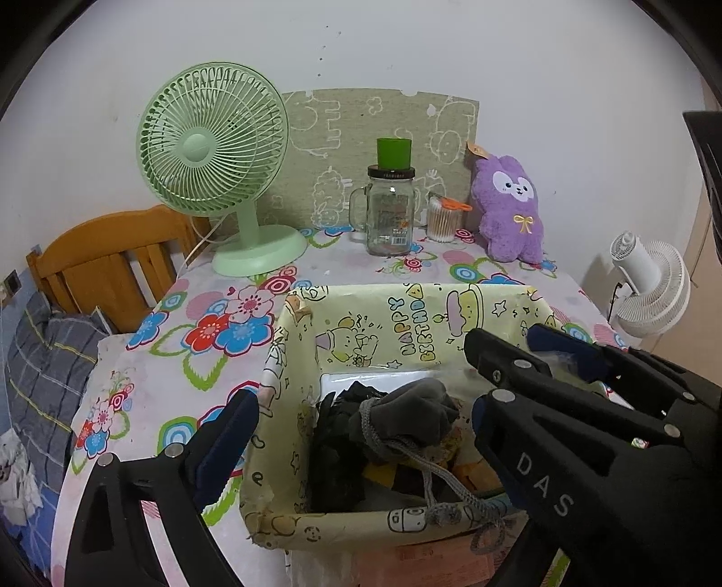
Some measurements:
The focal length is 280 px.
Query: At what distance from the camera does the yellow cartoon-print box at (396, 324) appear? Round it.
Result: 21 centimetres or so.
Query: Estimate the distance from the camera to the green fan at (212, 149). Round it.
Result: 24 centimetres or so.
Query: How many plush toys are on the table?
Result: One plush toy.
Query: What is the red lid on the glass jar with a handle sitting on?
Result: The jar's top isn't red; it has a green piece sitting on a dark lid.
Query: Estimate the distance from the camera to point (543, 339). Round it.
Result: 13 centimetres or so.
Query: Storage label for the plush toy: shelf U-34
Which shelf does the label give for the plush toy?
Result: The label gives shelf U-34.
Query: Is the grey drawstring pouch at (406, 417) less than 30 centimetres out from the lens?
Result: yes
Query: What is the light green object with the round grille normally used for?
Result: It is a fan, used for blowing air to keep people cool.
